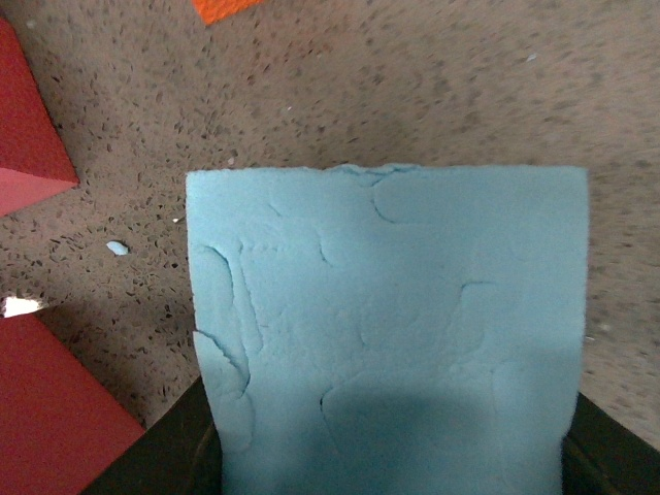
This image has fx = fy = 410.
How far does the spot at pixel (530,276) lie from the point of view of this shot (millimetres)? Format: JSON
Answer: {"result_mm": 61}
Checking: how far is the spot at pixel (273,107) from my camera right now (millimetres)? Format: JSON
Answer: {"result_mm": 141}
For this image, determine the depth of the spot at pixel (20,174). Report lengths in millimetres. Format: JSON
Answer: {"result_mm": 112}
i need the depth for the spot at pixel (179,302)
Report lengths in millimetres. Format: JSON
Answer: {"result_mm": 139}
